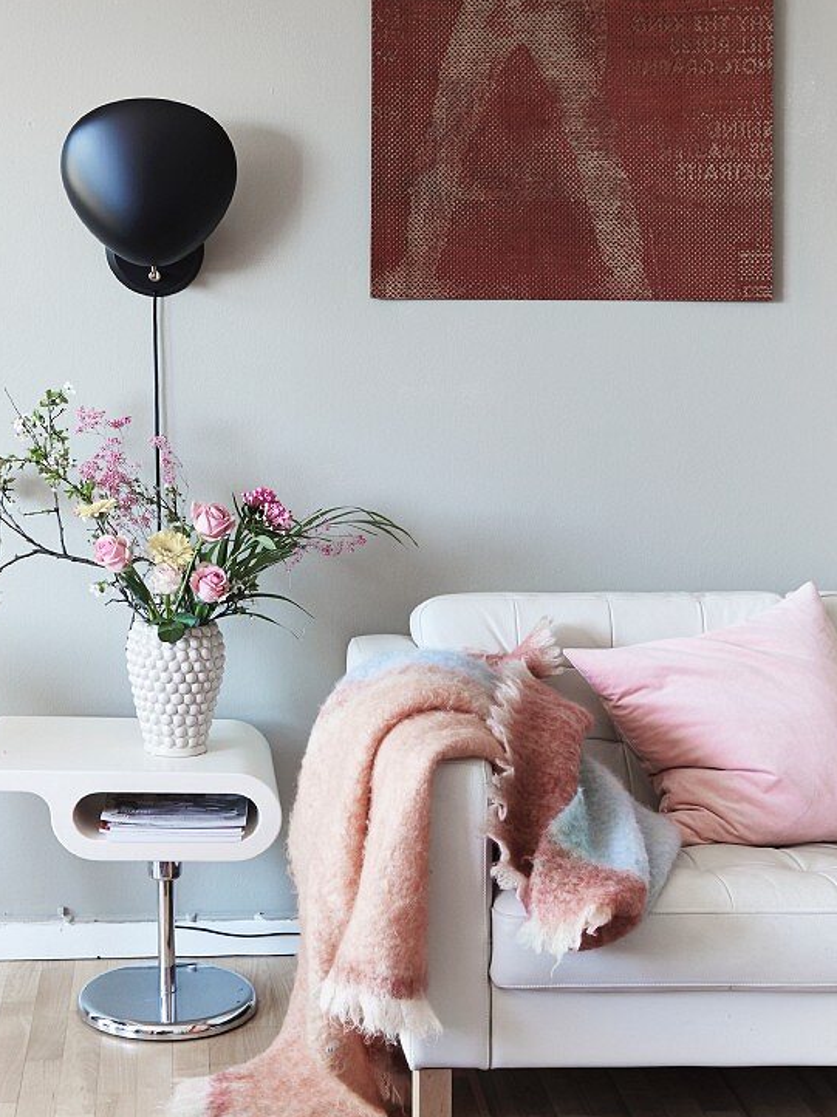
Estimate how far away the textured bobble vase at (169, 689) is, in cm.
254.1
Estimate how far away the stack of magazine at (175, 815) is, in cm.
250.8
